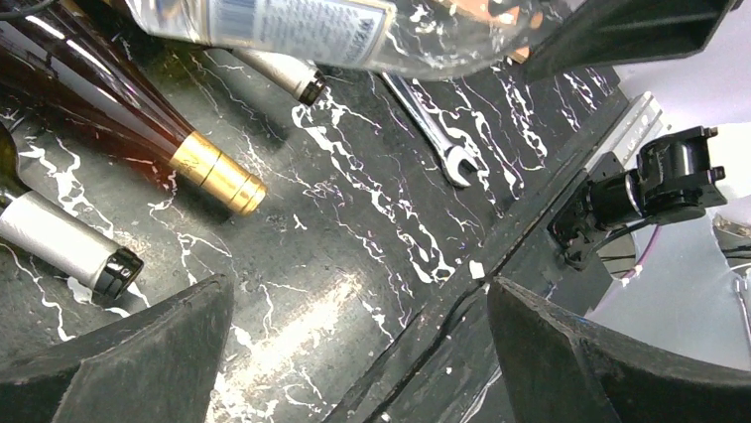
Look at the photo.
Suppose the bottle at (44,53) is pushed on its left side, camera view. Does it slide toward the wrench at (452,154)? Yes
If the wrench at (452,154) were pushed straight toward the bottle at (44,53), which way would it move from the camera's view, left or right? Left
If this photo were turned upside down, which would then appear higher in it: the wrench at (452,154) or the bottle at (44,53)? The wrench
If both were identical tools, which would look smaller to this wrist camera, the bottle at (44,53) or the wrench at (452,154)? The wrench
